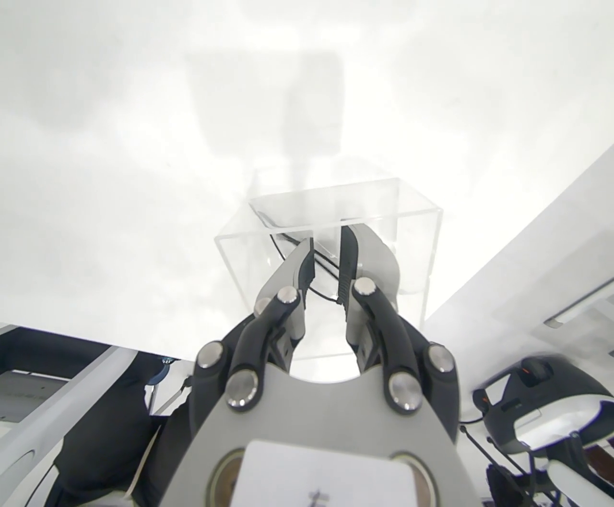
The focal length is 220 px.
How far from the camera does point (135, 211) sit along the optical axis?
12.5 cm

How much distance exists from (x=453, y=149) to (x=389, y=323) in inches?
3.87

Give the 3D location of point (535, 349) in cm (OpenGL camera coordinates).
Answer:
(134.4, -72.2, -137.0)

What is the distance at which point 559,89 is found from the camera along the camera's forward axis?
10.1 cm

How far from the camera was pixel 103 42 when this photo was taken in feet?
0.287

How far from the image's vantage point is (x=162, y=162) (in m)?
0.112

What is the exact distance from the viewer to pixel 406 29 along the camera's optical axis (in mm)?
89

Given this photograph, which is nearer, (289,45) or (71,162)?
(289,45)

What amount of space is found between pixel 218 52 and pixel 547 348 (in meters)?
2.102

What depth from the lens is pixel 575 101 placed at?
104 millimetres

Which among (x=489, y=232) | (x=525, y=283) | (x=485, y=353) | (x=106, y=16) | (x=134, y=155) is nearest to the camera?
(x=106, y=16)

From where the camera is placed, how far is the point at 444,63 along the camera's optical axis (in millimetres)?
95

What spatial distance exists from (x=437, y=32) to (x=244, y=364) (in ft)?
0.471

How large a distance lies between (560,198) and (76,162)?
1.303 m

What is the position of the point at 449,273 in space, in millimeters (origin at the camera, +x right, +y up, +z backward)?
(91, -27, -157)

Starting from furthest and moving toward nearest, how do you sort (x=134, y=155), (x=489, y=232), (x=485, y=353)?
(x=485, y=353)
(x=489, y=232)
(x=134, y=155)

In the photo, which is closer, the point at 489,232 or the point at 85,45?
the point at 85,45

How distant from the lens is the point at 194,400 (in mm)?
61

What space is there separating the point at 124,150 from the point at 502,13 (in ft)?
0.597

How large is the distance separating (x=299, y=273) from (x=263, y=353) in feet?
0.117

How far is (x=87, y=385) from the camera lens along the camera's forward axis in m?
0.437

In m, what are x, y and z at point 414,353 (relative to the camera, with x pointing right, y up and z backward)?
(0.029, -0.038, -0.070)
